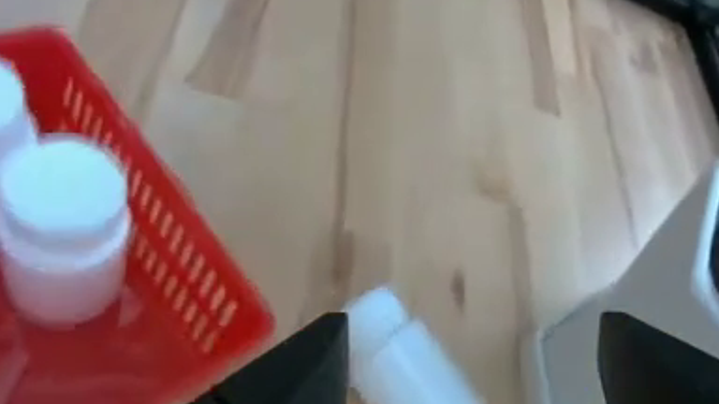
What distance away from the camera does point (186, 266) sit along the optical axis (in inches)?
9.48

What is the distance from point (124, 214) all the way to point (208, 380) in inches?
2.48

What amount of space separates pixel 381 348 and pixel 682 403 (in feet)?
0.60

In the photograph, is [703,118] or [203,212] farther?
[703,118]

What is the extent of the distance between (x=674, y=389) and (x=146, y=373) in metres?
0.22

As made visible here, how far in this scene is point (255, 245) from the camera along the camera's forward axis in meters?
0.30

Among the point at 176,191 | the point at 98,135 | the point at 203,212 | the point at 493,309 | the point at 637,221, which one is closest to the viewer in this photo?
the point at 176,191

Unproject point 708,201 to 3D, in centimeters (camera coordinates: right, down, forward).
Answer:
(13.3, -0.1, 21.8)

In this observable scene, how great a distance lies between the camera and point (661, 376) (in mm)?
78

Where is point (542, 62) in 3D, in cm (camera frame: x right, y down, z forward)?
(14.3, -10.9, 47.2)

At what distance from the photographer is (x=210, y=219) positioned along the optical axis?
297 mm

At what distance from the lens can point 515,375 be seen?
1.006 feet

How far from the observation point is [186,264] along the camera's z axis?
24.0 centimetres

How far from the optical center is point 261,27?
0.38m

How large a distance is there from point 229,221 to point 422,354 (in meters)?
0.11

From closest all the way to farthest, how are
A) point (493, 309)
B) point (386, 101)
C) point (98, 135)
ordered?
1. point (98, 135)
2. point (493, 309)
3. point (386, 101)

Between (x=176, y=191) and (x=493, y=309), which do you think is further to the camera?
(x=493, y=309)

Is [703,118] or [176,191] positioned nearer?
[176,191]

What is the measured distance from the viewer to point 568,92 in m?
0.46

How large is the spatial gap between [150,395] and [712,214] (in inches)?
8.87

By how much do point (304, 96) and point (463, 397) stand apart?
0.20 meters

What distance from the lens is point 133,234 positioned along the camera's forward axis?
0.26m

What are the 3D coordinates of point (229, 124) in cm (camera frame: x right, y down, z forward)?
(-6.7, -4.0, 33.2)
